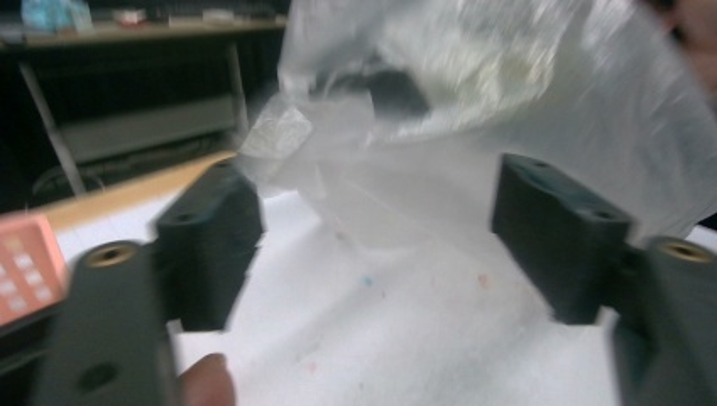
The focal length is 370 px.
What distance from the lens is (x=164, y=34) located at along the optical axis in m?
1.064

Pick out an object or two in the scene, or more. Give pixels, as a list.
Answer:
- bag (474, 109)

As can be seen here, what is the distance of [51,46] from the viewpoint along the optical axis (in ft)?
2.814

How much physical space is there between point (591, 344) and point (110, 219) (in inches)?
18.60

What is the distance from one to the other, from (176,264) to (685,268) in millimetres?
97

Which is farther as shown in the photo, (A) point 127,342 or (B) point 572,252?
(B) point 572,252

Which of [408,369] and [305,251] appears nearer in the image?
[408,369]

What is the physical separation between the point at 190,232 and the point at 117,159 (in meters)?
2.022

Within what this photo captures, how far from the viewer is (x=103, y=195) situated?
45.3 centimetres

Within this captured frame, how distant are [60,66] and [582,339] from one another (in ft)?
5.626

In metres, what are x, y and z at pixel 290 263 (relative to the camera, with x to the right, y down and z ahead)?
(-0.065, 0.056, 0.344)

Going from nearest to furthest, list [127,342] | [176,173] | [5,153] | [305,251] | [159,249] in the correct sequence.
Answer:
1. [127,342]
2. [159,249]
3. [305,251]
4. [176,173]
5. [5,153]

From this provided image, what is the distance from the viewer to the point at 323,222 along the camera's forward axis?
0.398m

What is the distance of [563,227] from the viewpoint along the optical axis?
0.264ft

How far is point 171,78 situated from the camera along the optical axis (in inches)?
63.09

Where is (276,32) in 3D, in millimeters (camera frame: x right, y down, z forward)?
(-288, -594, 1274)

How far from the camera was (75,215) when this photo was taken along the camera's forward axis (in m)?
0.412

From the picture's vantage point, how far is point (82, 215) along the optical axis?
1.351 ft
